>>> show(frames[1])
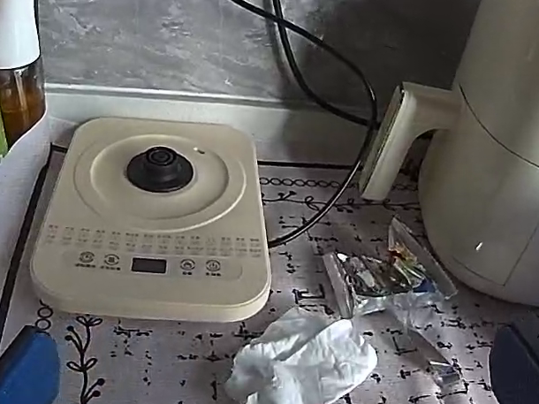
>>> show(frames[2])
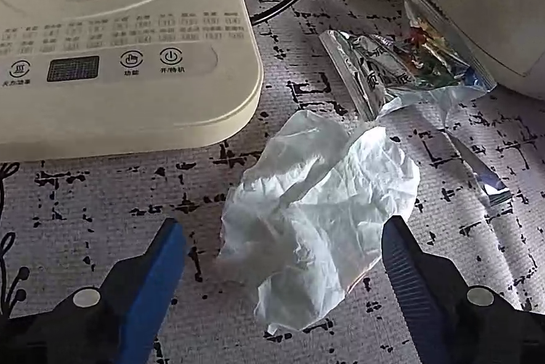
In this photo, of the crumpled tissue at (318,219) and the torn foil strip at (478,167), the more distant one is the torn foil strip.
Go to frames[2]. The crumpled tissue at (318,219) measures 66 millimeters across.
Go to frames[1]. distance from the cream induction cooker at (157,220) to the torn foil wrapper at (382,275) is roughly 175 millimeters
